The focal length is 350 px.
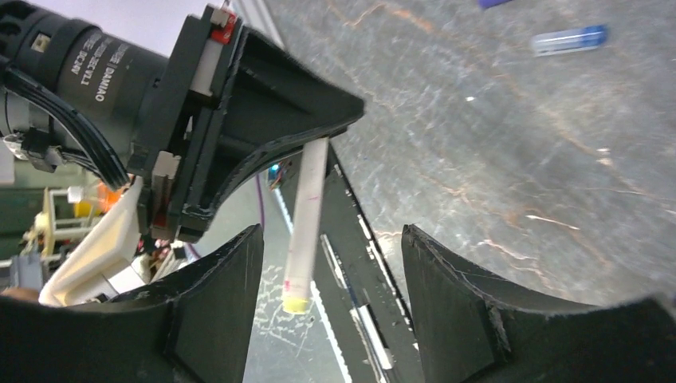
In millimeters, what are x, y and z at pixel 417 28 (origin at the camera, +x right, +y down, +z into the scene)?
(79, -159, 332)

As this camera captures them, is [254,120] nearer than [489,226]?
Yes

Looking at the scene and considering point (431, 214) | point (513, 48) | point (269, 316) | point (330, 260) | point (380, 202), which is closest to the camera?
point (513, 48)

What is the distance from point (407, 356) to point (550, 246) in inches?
7.09

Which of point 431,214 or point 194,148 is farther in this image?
point 431,214

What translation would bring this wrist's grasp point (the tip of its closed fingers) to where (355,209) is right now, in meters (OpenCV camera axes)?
(0.023, 0.002, 0.247)

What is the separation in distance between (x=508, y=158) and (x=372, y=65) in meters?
0.178

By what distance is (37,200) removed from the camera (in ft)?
12.892

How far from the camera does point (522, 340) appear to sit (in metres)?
0.054

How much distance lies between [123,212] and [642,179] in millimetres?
288

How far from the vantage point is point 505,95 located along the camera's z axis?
27.5cm

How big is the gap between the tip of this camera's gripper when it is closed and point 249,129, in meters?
0.064

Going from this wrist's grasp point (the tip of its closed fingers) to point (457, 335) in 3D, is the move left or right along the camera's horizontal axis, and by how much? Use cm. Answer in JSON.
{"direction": "right", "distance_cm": 3.0}

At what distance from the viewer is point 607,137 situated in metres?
0.229

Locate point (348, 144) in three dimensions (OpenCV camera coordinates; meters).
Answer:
(0.015, -0.056, 0.402)

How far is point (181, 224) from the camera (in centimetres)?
14.4

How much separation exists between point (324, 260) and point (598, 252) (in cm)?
28.1

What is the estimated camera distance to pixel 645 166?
21.6 cm

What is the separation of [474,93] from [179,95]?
0.245 metres

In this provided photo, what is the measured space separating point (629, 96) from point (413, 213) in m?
0.185

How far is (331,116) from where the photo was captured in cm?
19.5

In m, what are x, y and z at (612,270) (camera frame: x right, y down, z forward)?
(0.185, 0.052, 0.229)

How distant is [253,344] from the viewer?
0.564m

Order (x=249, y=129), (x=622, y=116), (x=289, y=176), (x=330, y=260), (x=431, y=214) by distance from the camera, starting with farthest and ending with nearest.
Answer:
1. (x=289, y=176)
2. (x=330, y=260)
3. (x=431, y=214)
4. (x=622, y=116)
5. (x=249, y=129)

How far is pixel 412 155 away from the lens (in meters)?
0.340

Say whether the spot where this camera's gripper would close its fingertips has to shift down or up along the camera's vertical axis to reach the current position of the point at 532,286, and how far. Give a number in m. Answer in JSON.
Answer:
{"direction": "down", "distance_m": 0.055}
